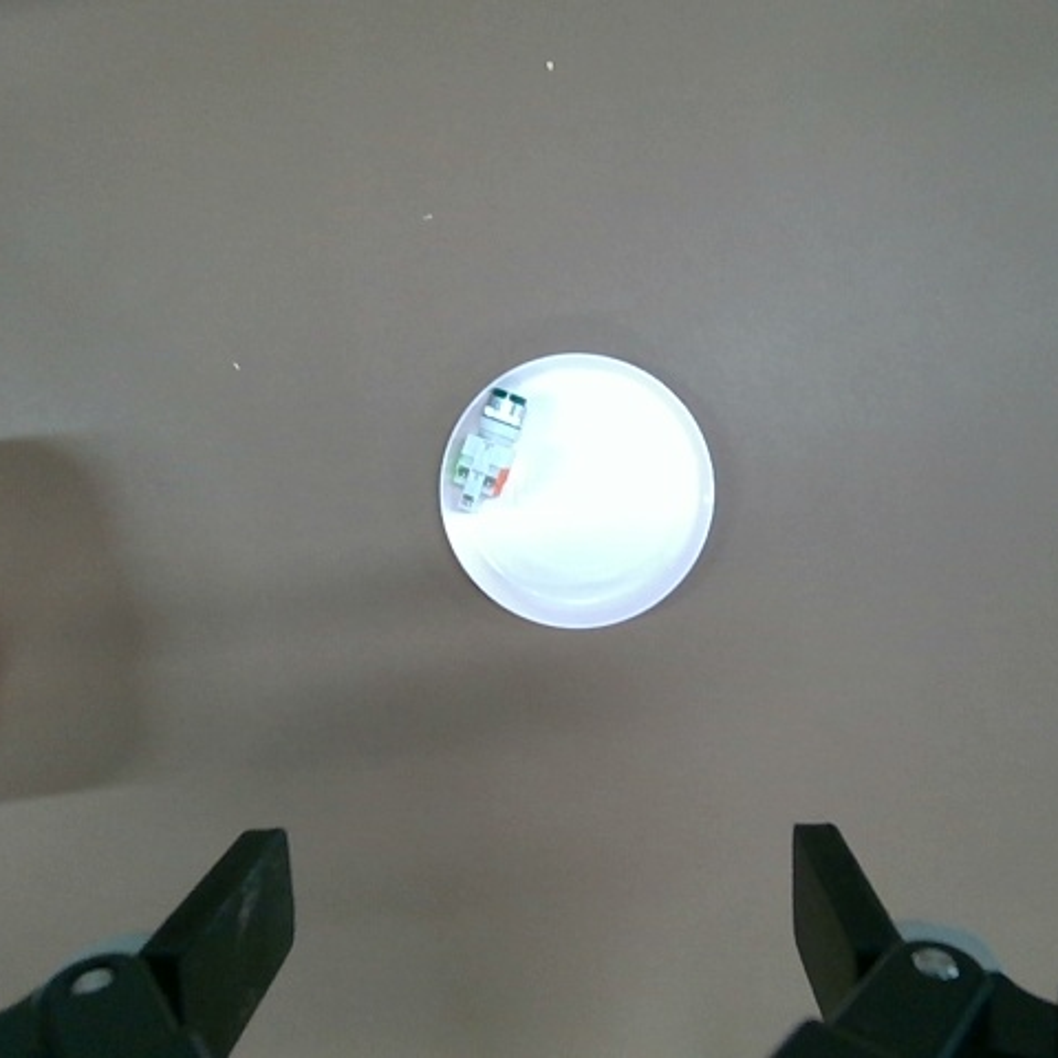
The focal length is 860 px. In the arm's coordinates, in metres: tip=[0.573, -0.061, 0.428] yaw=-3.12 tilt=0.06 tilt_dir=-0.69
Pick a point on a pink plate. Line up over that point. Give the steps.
Pink plate: pixel (605, 530)
Where the gripper would land: (602, 568)
Error right in the picture ≈ 0.003 m
Error up in the picture ≈ 0.027 m
Picture right, in the arm's axes = (cos(yaw), sin(yaw)) = (cos(-3.12), sin(-3.12)) = (-1.000, -0.022)
Picture up, in the arm's axes = (-sin(yaw), cos(yaw)) = (0.022, -1.000)
Move = error right · picture right + error up · picture up = 0.003 · (-1.000, -0.022) + 0.027 · (0.022, -1.000) = (-0.002, -0.027) m
Goal = tip + move = (0.573, -0.061) + (-0.002, -0.027) = (0.571, -0.088) m
Distance to move = √((-0.002)² + (-0.027)²) = 0.027 m
Lined up already (within 0.02 m)? 0.027 ≥ 0.02, so no
